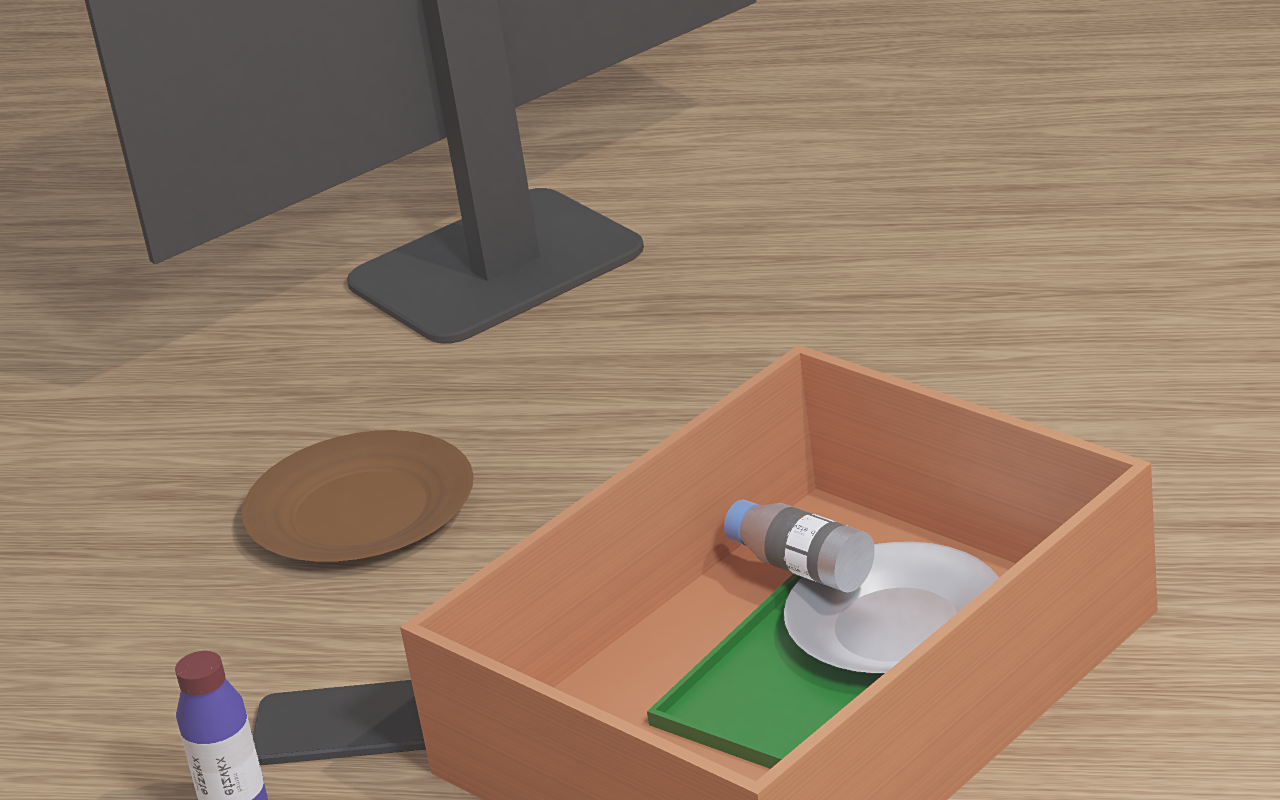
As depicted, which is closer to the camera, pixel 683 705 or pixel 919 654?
pixel 919 654

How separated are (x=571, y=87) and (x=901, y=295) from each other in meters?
0.549

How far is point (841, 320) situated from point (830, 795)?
693 mm

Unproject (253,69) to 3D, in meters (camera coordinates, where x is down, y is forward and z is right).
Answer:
(-0.259, 2.260, -0.303)

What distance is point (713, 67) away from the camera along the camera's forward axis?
277.0 cm

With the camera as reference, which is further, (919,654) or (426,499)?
(426,499)

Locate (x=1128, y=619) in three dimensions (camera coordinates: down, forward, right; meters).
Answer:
(0.146, 1.918, 0.325)

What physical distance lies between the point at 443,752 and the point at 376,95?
0.671 meters

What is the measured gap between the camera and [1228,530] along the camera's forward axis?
2014 mm

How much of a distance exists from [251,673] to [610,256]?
1.928 ft

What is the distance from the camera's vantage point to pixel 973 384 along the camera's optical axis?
2221 mm

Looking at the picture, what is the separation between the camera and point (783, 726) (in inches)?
74.12

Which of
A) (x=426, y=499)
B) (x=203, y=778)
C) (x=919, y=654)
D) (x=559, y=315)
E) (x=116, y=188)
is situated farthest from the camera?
(x=116, y=188)

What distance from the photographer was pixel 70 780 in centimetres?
194.3

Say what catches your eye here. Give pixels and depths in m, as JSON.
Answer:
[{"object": "monitor", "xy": [360, 104], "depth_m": 2.333}, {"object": "phone", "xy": [337, 723], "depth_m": 1.945}]

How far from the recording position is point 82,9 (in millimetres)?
3102

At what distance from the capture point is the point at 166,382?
238.8 centimetres

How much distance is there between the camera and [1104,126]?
2559 millimetres
